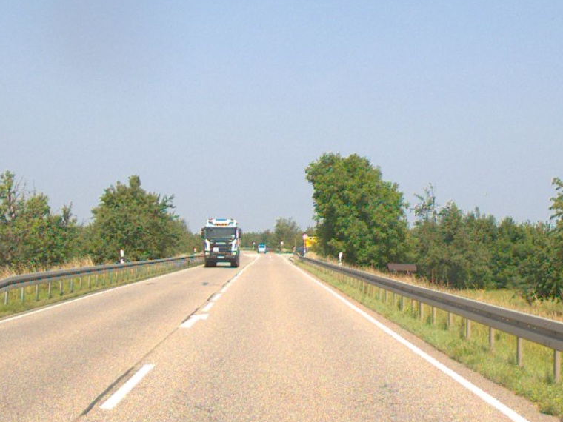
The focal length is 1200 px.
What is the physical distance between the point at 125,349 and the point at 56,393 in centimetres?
534

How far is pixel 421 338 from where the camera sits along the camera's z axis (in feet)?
67.1

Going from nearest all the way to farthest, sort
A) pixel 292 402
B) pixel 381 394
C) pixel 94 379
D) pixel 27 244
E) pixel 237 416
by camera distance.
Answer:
pixel 237 416, pixel 292 402, pixel 381 394, pixel 94 379, pixel 27 244

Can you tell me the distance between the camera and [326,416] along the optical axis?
1074 cm

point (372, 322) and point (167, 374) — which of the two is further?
point (372, 322)

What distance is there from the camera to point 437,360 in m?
16.4

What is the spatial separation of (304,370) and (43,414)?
4758mm

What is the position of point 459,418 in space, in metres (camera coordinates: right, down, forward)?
(1.61, 1.79, 10.75)

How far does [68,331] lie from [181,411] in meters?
10.9

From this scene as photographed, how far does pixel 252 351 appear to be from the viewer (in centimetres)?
1752

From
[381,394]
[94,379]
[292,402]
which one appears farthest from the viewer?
[94,379]

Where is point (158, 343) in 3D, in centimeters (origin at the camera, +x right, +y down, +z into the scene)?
(-192, 196, 1859)

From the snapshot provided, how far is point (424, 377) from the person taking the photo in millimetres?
14239

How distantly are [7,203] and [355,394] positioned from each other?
42.2m

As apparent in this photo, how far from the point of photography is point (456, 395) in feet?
40.7

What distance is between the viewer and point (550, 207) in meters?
71.6

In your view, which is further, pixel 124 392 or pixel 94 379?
pixel 94 379

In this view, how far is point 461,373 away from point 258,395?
11.7 feet

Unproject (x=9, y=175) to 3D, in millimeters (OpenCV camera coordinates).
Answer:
(-12180, -1534, 53818)

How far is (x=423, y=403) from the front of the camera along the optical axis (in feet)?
38.5

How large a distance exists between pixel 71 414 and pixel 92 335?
9870 millimetres

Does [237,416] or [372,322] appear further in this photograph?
[372,322]

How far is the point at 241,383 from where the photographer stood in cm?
1338
